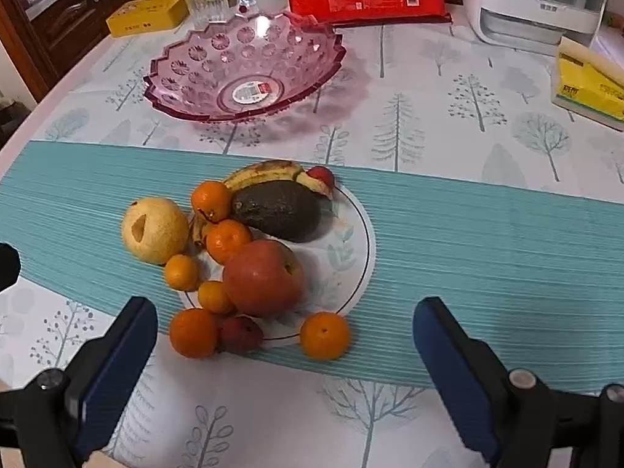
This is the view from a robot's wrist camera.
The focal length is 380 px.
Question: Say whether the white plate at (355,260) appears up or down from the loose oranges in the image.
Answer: up

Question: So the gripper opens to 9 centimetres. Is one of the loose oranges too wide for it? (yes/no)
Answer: No

